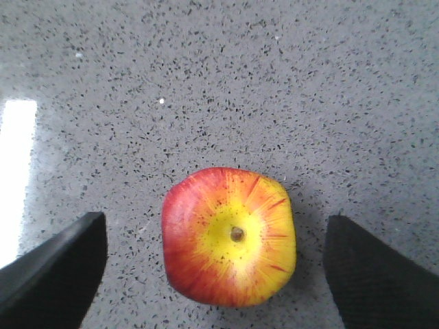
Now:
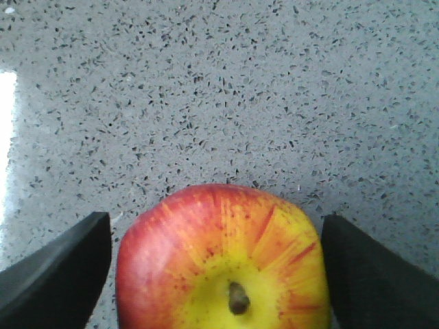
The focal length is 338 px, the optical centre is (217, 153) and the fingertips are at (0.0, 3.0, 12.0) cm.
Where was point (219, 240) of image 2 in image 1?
[225, 195]
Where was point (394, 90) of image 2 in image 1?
[355, 107]
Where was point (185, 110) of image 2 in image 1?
[201, 123]
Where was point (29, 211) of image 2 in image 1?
[91, 193]
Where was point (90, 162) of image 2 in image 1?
[134, 159]
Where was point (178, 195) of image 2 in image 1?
[199, 171]
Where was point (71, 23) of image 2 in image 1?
[121, 63]
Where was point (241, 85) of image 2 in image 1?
[242, 104]
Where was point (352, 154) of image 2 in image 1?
[324, 154]
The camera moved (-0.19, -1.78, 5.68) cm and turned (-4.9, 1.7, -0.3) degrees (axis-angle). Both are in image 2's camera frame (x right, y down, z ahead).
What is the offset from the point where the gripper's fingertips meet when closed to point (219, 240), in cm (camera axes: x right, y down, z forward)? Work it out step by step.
In image 1: (225, 195)
Lens distortion: small
Corrected for the turn = (225, 195) rotated by (4.9, -1.7, 0.3) degrees = (215, 166)
Parallax in y = 166 - 240 = -74 px
Pixels from centre = 166 - 153 = 13 px
Depth = (focal length * move down - pixels from centre * move ahead) / parallax = (338 * (-1.78) - 13 * 5.68) / (-74) = (-601.64 - 73.84) / (-74) = -675.48 / (-74) = 9.1 cm
Right of the camera = (x - centre x) * depth / focal length = (219 - 217) * 9.1 / 338 = 0.1 cm
Down from the camera = (y - centre y) * depth / focal length = (240 - 153) * 9.1 / 338 = 2.3 cm
Offset = (right, down, depth) - fingertips = (0.1, 2.3, 9.1) - (0.0, 3.0, 12.0) = (0.1, -0.7, -2.9) cm
Would the fingertips close on that exact spot? maybe
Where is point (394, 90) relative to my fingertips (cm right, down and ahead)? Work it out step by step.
In image 1: (355, 107)
Lens distortion: small
Corrected for the turn = (355, 107) rotated by (4.9, -1.7, 0.3) degrees = (346, 79)
Parallax in x = 346 - 394 = -48 px
Pixels from centre = 346 - 217 = 129 px
Depth = (focal length * move right - pixels from centre * move ahead) / parallax = (338 * (-0.19) - 129 * 5.68) / (-48) = (-64.22 - 732.72) / (-48) = -796.94 / (-48) = 16.6 cm
Right of the camera = (x - centre x) * depth / focal length = (394 - 217) * 16.6 / 338 = 8.7 cm
Down from the camera = (y - centre y) * depth / focal length = (90 - 153) * 16.6 / 338 = -3.1 cm
Offset = (right, down, depth) - fingertips = (8.7, -3.1, 16.6) - (0.0, 3.0, 12.0) = (8.7, -6.1, 4.6) cm
Would the fingertips close on that exact spot? no
